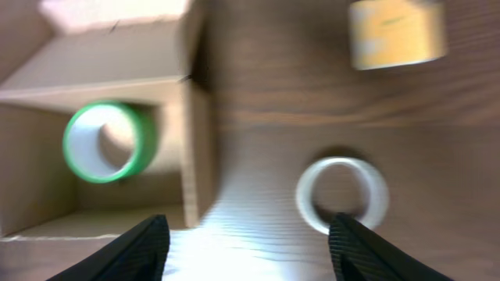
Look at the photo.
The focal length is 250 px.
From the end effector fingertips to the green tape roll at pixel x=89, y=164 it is 28.0 centimeters.
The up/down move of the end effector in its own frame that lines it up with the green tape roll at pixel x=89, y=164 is 8.1 centimeters down.
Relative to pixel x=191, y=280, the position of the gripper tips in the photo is higher.
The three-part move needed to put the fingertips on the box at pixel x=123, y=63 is 12.6 centimeters to the left, 3.5 centimeters up and 18.9 centimeters forward.
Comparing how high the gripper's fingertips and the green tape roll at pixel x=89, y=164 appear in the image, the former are lower.
